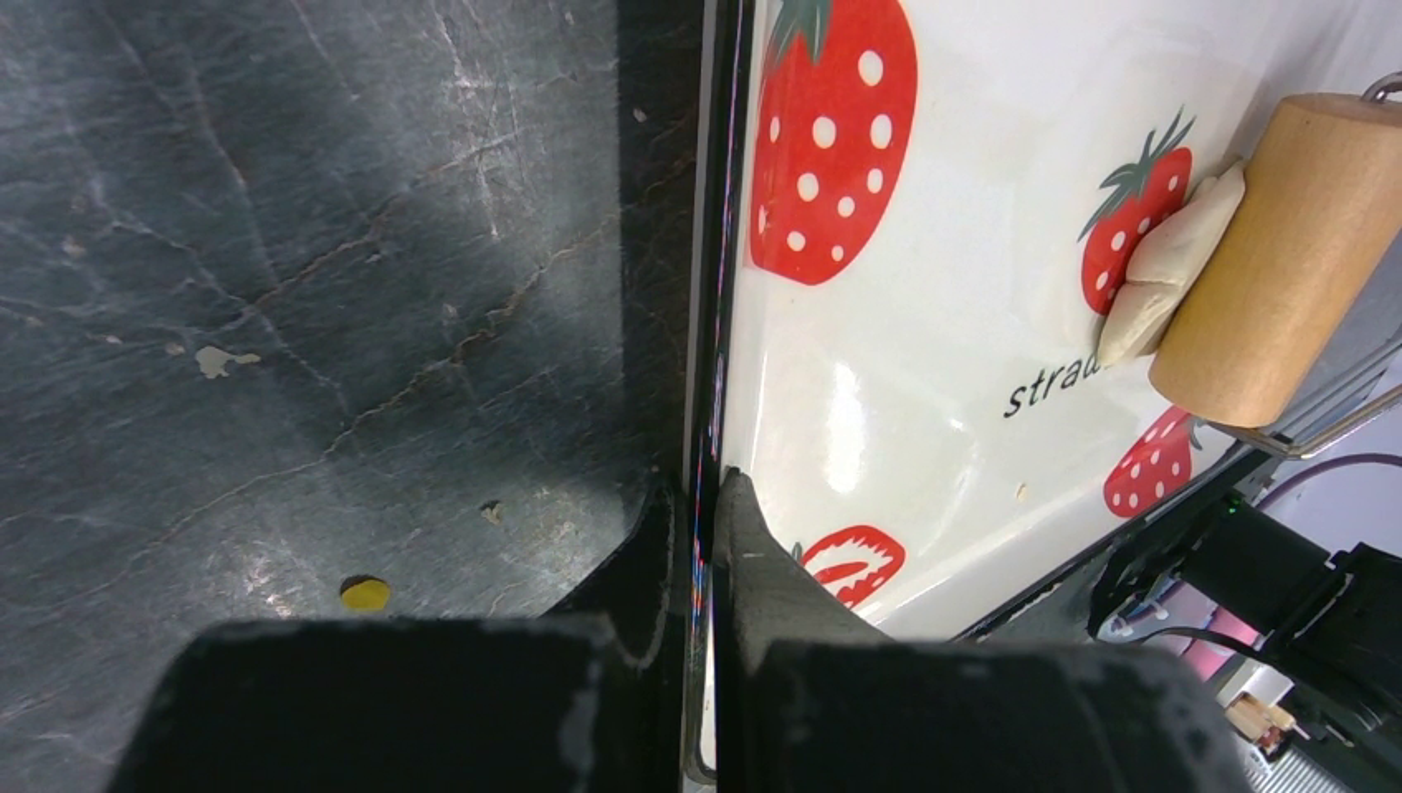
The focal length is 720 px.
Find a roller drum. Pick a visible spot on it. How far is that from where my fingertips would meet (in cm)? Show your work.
Where the fingertips would meet: at (703, 488), depth ≈ 14.9 cm
Roller drum: at (1273, 248), depth ≈ 20.2 cm
Ahead = object depth - fingertip depth = 20.2 - 14.9 = 5.3 cm
Right of the fingertips ≈ 16.2 cm
Down from the fingertips ≈ -6.1 cm
Distance = √(ahead² + right² + down²) = √(5.3² + 16.2² + (-6.1)²) = 18.1 cm
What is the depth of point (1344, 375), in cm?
51.0
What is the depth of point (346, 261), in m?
0.092
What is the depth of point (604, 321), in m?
0.120
